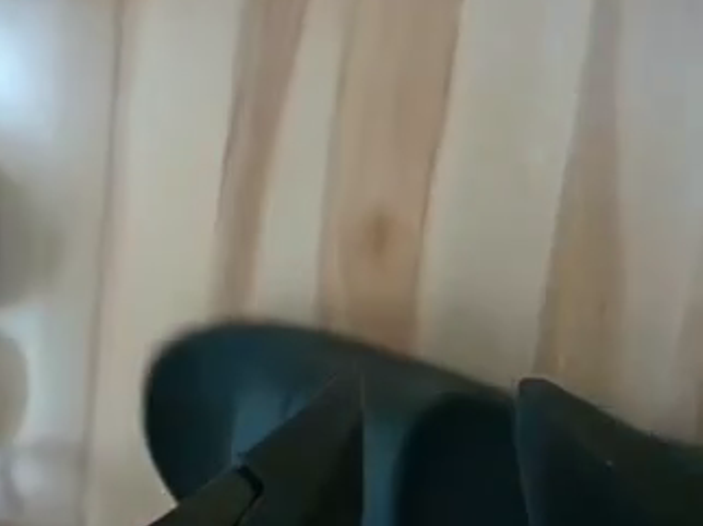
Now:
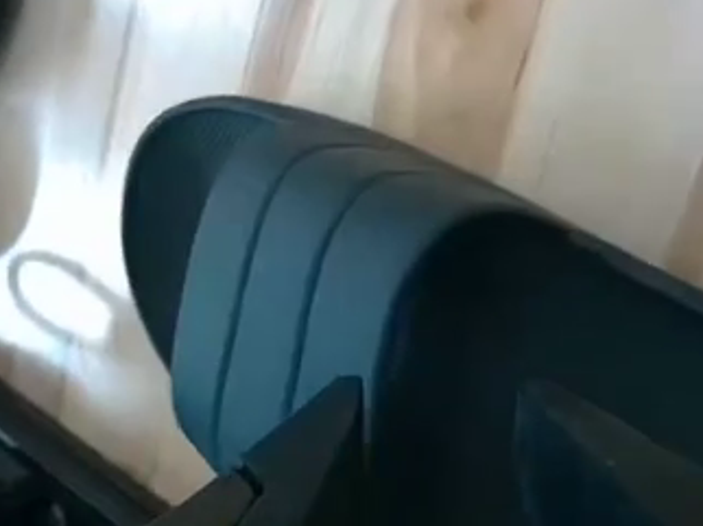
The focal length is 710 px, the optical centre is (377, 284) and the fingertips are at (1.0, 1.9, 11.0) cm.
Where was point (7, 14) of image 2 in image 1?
out of view
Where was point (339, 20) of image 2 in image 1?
[279, 259]
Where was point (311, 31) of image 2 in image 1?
[259, 267]
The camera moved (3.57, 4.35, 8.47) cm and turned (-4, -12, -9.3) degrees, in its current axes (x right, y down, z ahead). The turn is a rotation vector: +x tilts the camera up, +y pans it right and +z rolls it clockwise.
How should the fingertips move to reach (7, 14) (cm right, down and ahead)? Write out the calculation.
In image 1: out of view, so can't triangulate
Depth ≈ 26.9 cm
Right of the camera ≈ -14.2 cm
Down from the camera ≈ -10.4 cm
From the fingertips = (right, down, depth) - fingertips = (-14.2, -10.4, 26.9) - (1.0, 1.9, 11.0) = (-15.2, -12.3, 15.9) cm
Is that point where the fingertips would close? no
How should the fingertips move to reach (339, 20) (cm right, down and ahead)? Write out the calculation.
In image 1: (279, 259)
Lens distortion: small
With the camera's turn undone = (279, 259) rotated by (4, 12, 9.3) degrees = (437, 206)
Disparity in y = 206 - 20 = 186 px
Pixels from centre = 206 - 284 = -78 px
Depth = (focal length · move down - pixels from centre · move ahead) / disparity = (710 · 4.35 - (-78) · 8.47) / 186 = (3088.5 - (-660.66)) / 186 = 3749.16 / 186 = 20.2 cm
Right of the camera = (x - centre x) · depth / focal length = (339 - 377) · 20.2 / 710 = -1.1 cm
Down from the camera = (y - centre y) · depth / focal length = (20 - 284) · 20.2 / 710 = -7.5 cm
From the fingertips = (right, down, depth) - fingertips = (-1.1, -7.5, 20.2) - (1.0, 1.9, 11.0) = (-2.1, -9.4, 9.2) cm
Is that point where the fingertips would close? no
